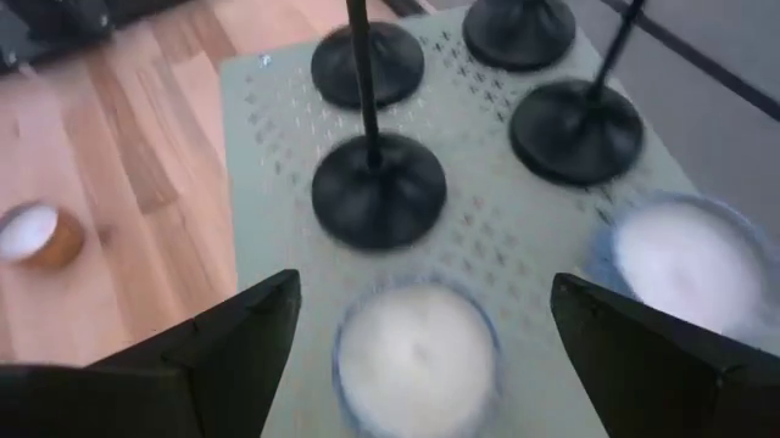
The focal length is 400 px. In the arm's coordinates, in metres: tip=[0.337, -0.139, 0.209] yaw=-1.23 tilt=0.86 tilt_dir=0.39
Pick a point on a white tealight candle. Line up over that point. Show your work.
White tealight candle: pixel (417, 357)
Going straight down, the gripper lands at: (424, 321)
Gap right in the image: about -0.002 m
Gap up in the image: about -0.013 m
Image right, in the arm's axes = (cos(yaw), sin(yaw)) = (cos(-1.23), sin(-1.23)) = (0.334, -0.942)
Image up, in the arm's axes = (-sin(yaw), cos(yaw)) = (0.942, 0.334)
Move = gap right * image right + gap up * image up = -0.002 * (0.334, -0.942) + (-0.013) * (0.942, 0.334) = (-0.013, -0.002) m
New position = tip + move = (0.337, -0.139) + (-0.013, -0.002) = (0.324, -0.141) m
Distance to move = sqrt((-0.013)^2 + (-0.002)^2) = 0.013 m
Lined up already (within 0.02 m)? 0.013 < 0.02, so yes
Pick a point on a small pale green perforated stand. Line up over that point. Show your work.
Small pale green perforated stand: pixel (262, 146)
Going straight down, the gripper lands at: (424, 321)
Gap right in the image: about -0.086 m
Gap up in the image: about 0.107 m
Image right, in the arm's axes = (cos(yaw), sin(yaw)) = (cos(-1.23), sin(-1.23)) = (0.334, -0.942)
Image up, in the arm's axes = (-sin(yaw), cos(yaw)) = (0.942, 0.334)
Move = gap right * image right + gap up * image up = -0.086 * (0.334, -0.942) + 0.107 * (0.942, 0.334) = (0.072, 0.117) m
New position = tip + move = (0.337, -0.139) + (0.072, 0.117) = (0.409, -0.022) m
Distance to move = sqrt(0.072^2 + 0.117^2) = 0.137 m
Lined up already (within 0.02 m)? 0.137 >= 0.02, so no
